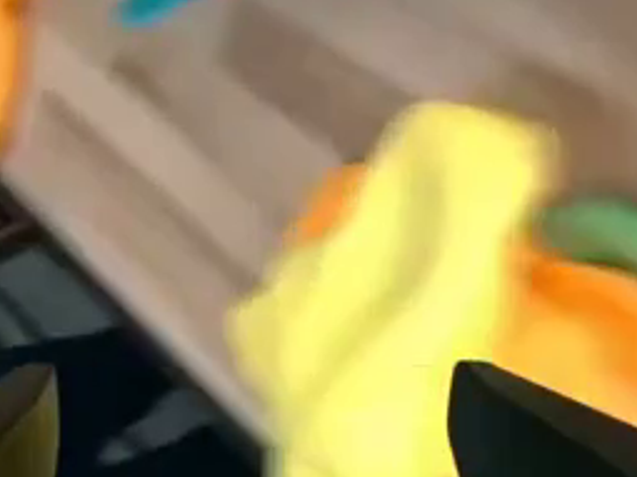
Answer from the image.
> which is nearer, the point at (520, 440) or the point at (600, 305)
The point at (520, 440).
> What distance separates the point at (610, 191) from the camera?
29.7 centimeters.
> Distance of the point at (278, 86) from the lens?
36.9 centimeters.
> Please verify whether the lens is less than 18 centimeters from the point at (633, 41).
Nope.
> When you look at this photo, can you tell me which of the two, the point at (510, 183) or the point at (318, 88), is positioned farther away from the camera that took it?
The point at (318, 88).
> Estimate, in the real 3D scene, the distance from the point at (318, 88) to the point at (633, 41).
12.7 centimeters.
